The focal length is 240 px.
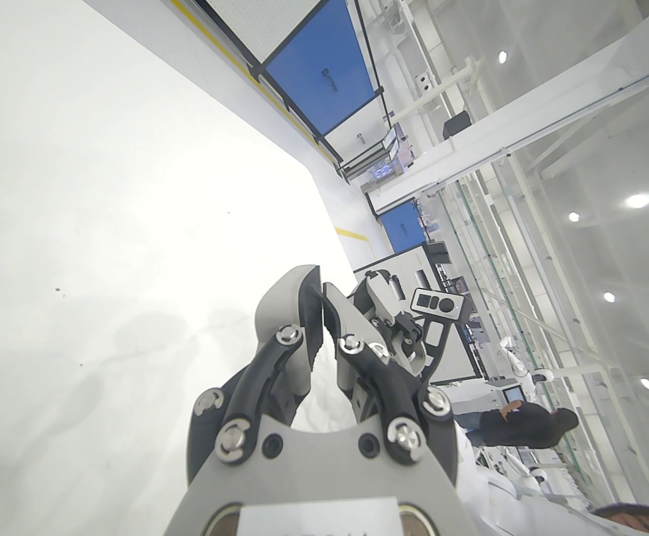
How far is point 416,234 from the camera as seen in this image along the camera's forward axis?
3844mm

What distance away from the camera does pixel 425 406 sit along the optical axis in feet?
0.226

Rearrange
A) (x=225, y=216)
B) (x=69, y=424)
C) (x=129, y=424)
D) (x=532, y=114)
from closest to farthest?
(x=69, y=424) → (x=129, y=424) → (x=225, y=216) → (x=532, y=114)

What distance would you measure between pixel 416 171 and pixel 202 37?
2623 mm

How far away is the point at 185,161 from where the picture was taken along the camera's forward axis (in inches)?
11.19

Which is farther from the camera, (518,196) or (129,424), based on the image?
(518,196)

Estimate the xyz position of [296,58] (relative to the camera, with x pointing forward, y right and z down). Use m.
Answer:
(1.875, -0.184, -1.850)

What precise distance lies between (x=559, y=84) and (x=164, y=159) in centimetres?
327.9

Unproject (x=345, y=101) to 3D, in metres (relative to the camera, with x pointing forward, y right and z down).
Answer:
(2.462, 0.280, -1.935)

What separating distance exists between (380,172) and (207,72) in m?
2.661

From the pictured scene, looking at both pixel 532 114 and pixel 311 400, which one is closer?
pixel 311 400

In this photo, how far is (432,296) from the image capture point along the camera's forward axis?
0.303 meters

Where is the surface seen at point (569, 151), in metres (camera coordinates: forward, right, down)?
(2.537, 2.898, -1.541)

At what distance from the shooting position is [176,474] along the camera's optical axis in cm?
16.7

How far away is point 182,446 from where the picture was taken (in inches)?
7.09

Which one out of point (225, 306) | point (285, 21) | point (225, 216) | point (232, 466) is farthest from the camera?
point (285, 21)

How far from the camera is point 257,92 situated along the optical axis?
1.977 m

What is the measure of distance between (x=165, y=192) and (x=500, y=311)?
534.0 centimetres

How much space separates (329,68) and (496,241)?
383.0 centimetres

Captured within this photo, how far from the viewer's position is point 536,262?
3.618 metres

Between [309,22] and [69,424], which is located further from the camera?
[309,22]

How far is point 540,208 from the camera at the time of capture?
3.369 metres

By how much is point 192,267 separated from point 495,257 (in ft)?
16.766
